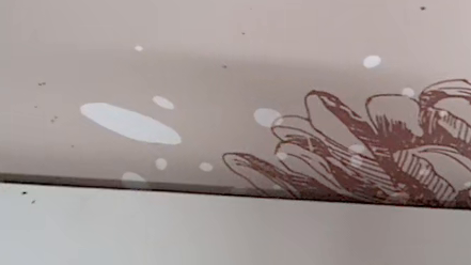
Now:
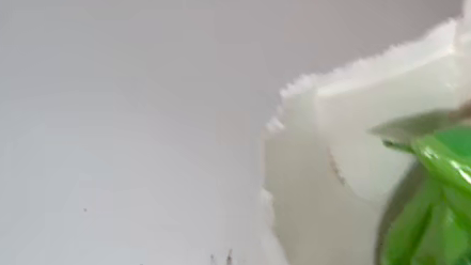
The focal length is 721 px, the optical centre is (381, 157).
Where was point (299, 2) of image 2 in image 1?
[170, 228]
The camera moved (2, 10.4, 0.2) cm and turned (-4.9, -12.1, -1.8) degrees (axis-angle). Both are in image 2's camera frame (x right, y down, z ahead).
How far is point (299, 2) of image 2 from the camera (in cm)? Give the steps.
In image 1: (170, 228)
Lens distortion: small, but non-square pixels can throw off triangulation
Estimated depth ≈ 51.9 cm
